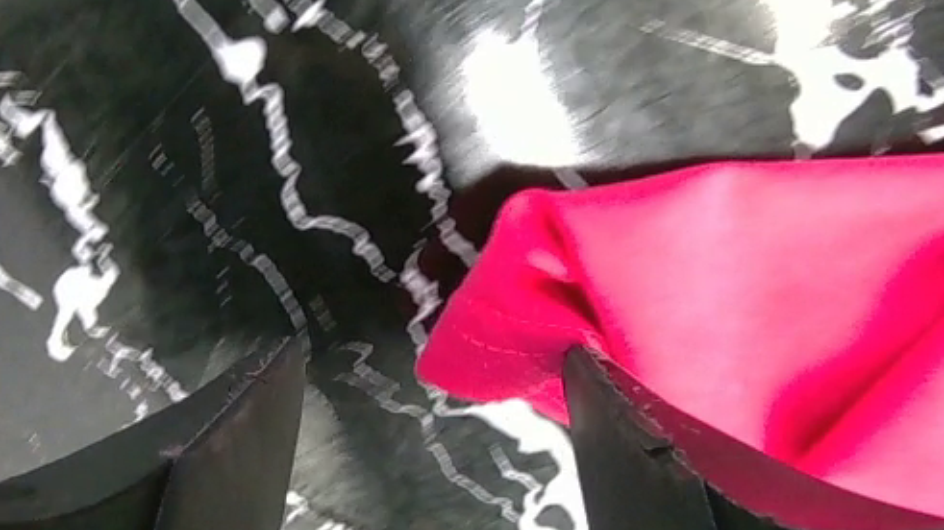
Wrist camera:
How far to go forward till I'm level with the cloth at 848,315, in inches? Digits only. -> 0.7
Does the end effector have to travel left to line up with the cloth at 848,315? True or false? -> false
